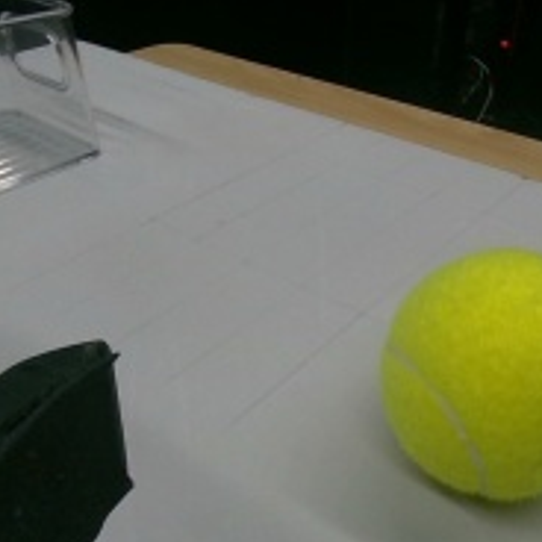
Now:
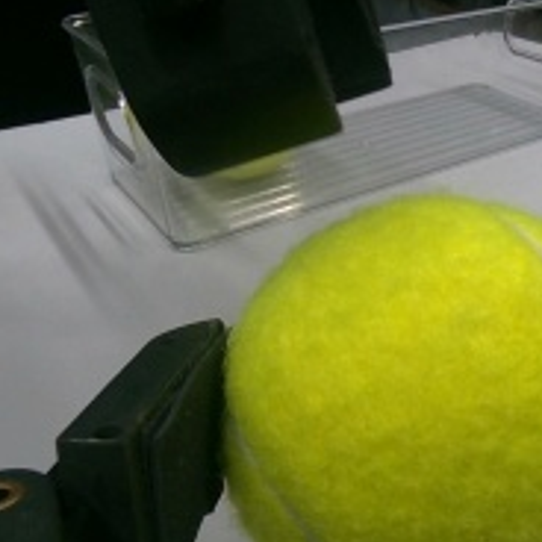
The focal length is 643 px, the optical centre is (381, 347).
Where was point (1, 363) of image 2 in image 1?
out of view
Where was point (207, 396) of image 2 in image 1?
on the gripper
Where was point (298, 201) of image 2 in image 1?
out of view
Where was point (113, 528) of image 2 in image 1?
on the gripper
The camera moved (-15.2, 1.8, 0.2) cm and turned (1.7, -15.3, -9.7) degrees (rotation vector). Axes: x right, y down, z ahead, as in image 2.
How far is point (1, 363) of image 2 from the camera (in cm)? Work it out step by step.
Same point in image 1: out of view, so can't triangulate
Depth by eye ≈ 20.8 cm
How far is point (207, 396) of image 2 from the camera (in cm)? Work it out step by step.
Same point in image 1: it moves with the camera, so can't triangulate
Depth by eye ≈ 8.1 cm
